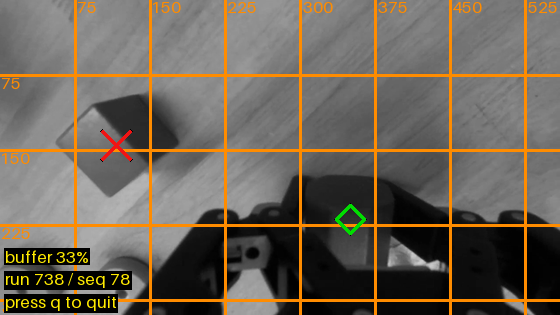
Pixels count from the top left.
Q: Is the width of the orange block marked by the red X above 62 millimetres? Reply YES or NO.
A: NO
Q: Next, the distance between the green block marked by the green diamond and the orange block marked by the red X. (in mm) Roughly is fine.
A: They're about 100 millimetres apart.
